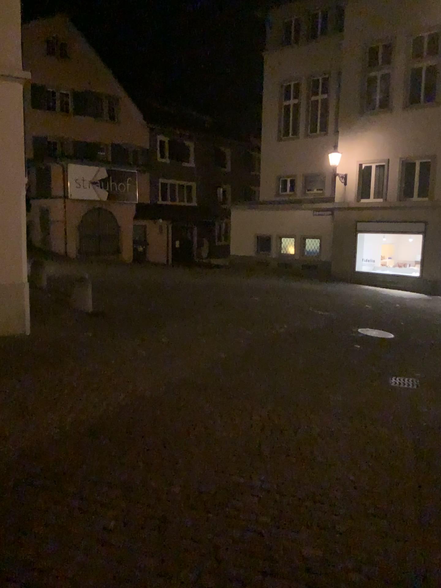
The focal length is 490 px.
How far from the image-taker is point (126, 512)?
281cm

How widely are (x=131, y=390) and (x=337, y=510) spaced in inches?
100

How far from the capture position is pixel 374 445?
13.7ft

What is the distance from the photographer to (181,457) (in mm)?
3629

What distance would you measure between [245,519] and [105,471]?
1.03 m

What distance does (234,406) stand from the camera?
4.80 meters

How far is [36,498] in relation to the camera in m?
2.89

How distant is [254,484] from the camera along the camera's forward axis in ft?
10.9

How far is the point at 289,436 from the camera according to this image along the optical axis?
4.21 m

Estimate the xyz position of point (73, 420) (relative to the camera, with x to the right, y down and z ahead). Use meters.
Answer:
(-1.23, 1.12, 4.13)

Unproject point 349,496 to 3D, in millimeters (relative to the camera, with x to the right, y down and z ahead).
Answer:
(862, 1387, 3252)

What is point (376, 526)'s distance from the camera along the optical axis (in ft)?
9.56

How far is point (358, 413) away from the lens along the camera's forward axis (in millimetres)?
4934

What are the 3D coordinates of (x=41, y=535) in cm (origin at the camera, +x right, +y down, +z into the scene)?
(-92, 128, 253)
